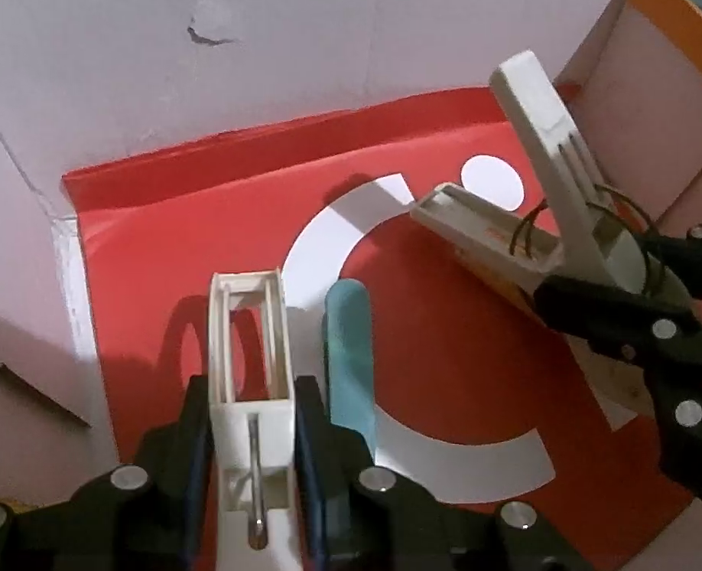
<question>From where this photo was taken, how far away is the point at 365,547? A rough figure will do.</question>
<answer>3 inches</answer>
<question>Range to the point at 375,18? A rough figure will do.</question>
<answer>6 inches</answer>
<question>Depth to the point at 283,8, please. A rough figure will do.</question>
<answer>5 inches</answer>
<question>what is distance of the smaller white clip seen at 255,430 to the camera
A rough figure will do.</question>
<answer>4 inches</answer>
